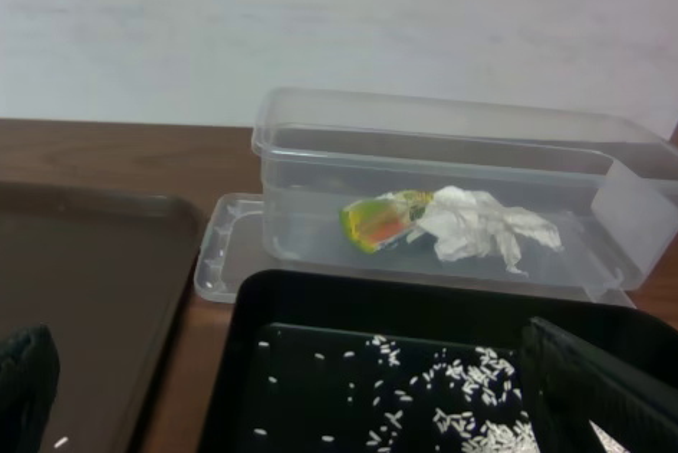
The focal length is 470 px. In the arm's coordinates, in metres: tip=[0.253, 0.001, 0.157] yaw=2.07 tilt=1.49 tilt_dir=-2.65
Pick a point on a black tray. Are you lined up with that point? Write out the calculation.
Black tray: pixel (308, 314)
Going straight down, the gripper lands: below the picture
Error right in the picture ≈ 0.024 m
Error up in the picture ≈ 0.171 m
Picture right, in the arm's axes = (cos(yaw), sin(yaw)) = (cos(2.07), sin(2.07)) = (-0.479, 0.878)
Picture up, in the arm's axes = (-sin(yaw), cos(yaw)) = (-0.878, -0.479)
Move = error right × picture right + error up × picture up = 0.024 × (-0.479, 0.878) + 0.171 × (-0.878, -0.479) = (-0.162, -0.061) m
Goal = tip + move = (0.253, 0.001) + (-0.162, -0.061) = (0.091, -0.060) m
Length of the move = √((-0.162)² + (-0.061)²) = 0.173 m
Lined up (within 0.02 m)? 0.173 ≥ 0.02, so no
